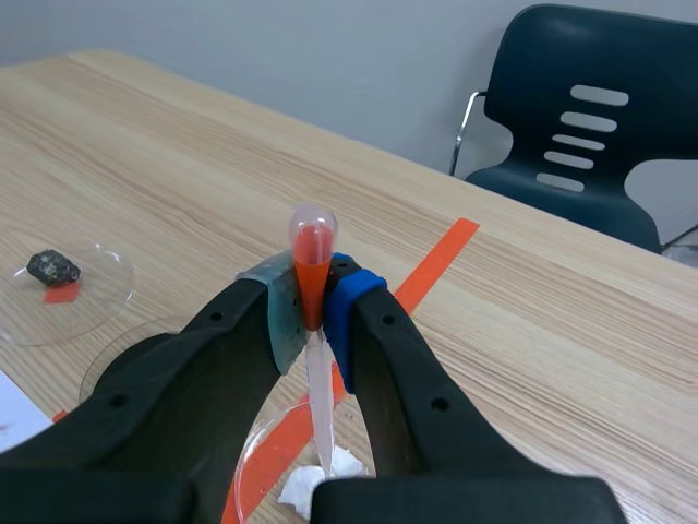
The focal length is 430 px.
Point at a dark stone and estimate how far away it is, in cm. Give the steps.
Location: (47, 266)
Edges: (44, 283), (62, 255)
Size in the image = sqrt((62 - 44)^2 + (283 - 255)^2) = 33 px
Actual size ≈ 2.2 cm
Distance from the camera = focal length * actual size / size in the image = 430 * 2.2 / 33 = 28.7 cm
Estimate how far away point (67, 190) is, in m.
0.395
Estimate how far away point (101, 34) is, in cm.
105.3
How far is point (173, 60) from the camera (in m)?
1.077
